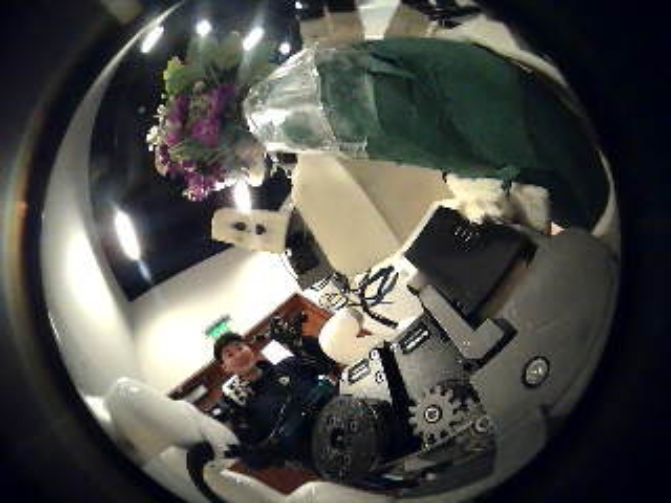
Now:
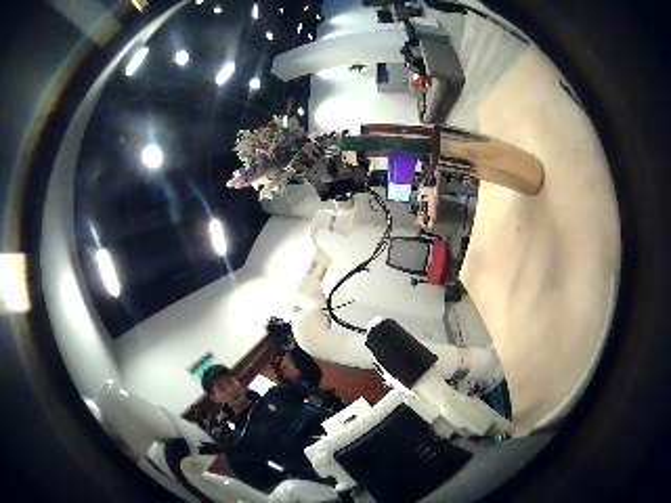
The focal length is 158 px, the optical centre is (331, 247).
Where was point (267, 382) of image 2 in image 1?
[281, 351]
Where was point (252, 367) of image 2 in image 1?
[265, 336]
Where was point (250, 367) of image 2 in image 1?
[262, 336]
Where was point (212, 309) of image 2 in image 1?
[232, 271]
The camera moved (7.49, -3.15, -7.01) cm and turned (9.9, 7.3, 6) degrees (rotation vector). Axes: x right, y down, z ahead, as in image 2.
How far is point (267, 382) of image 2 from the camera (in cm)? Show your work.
Same point in image 1: (281, 351)
Lens distortion: too large to triangulate
Estimated depth ≈ 116.8 cm
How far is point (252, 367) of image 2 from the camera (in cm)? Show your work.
Same point in image 1: (265, 336)
Lens distortion: too large to triangulate
Estimated depth ≈ 122.6 cm
